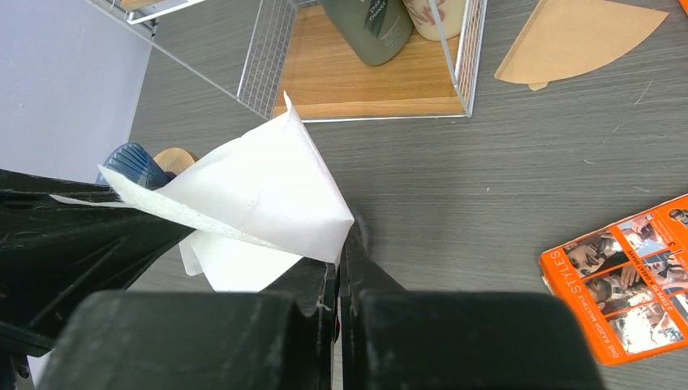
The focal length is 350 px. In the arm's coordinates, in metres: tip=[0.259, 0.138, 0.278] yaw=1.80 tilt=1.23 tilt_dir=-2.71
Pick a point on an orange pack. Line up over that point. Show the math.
Orange pack: pixel (615, 272)
Going straight down, the gripper lands at: (338, 235)
Error right in the picture ≈ 0.127 m
Error up in the picture ≈ -0.002 m
Picture right, in the arm's axes = (cos(yaw), sin(yaw)) = (cos(1.80), sin(1.80)) = (-0.227, 0.974)
Picture up, in the arm's axes = (-sin(yaw), cos(yaw)) = (-0.974, -0.227)
Move = error right × picture right + error up × picture up = 0.127 × (-0.227, 0.974) + (-0.002) × (-0.974, -0.227) = (-0.027, 0.124) m
Goal = tip + move = (0.259, 0.138) + (-0.027, 0.124) = (0.232, 0.262) m
Length of the move = √((-0.027)² + 0.124²) = 0.127 m
Lined up already (within 0.02 m)? 0.127 ≥ 0.02, so no
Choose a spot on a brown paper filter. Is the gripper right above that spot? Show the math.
Brown paper filter: pixel (579, 32)
Going straight down, the gripper lands at: (338, 235)
Error right in the picture ≈ 0.142 m
Error up in the picture ≈ 0.248 m
Picture right, in the arm's axes = (cos(yaw), sin(yaw)) = (cos(1.80), sin(1.80)) = (-0.227, 0.974)
Picture up, in the arm's axes = (-sin(yaw), cos(yaw)) = (-0.974, -0.227)
Move = error right × picture right + error up × picture up = 0.142 × (-0.227, 0.974) + 0.248 × (-0.974, -0.227) = (-0.274, 0.082) m
Goal = tip + move = (0.259, 0.138) + (-0.274, 0.082) = (-0.015, 0.220) m
Length of the move = √((-0.274)² + 0.082²) = 0.286 m
Lined up (within 0.02 m)? 0.286 ≥ 0.02, so no
